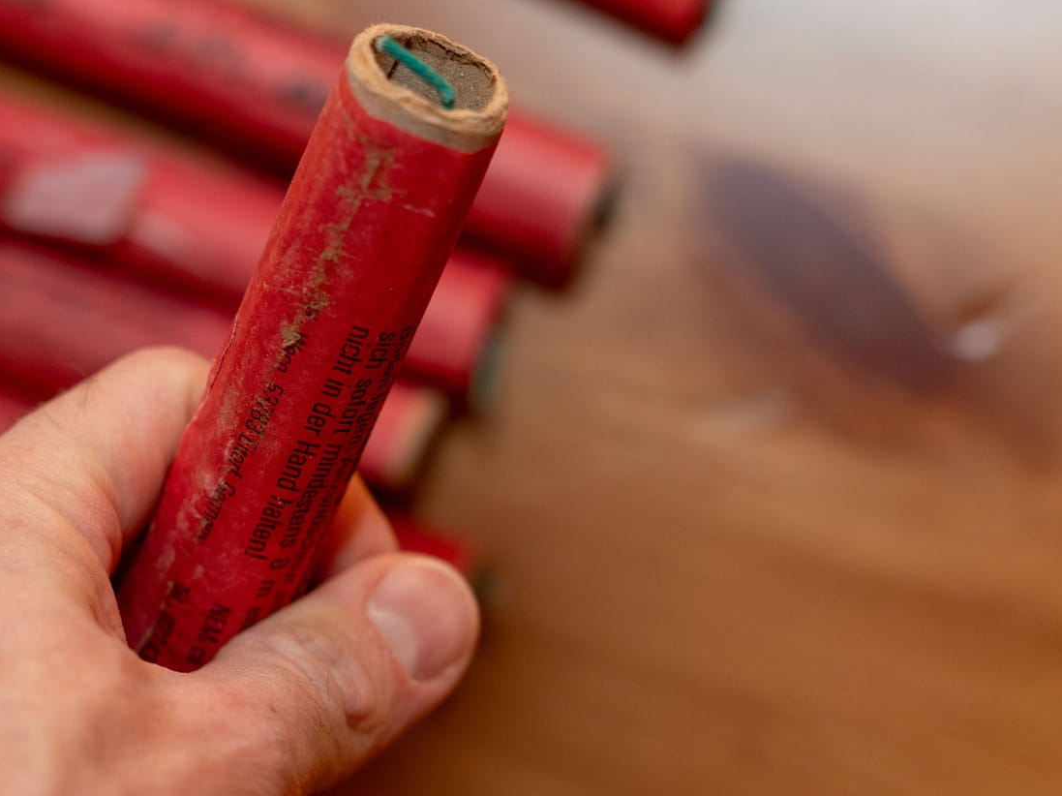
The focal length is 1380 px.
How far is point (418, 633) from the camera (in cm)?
26.6
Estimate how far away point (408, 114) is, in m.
0.181
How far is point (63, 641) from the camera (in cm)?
20.8
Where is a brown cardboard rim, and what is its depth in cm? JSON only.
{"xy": [426, 107], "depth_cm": 18.1}
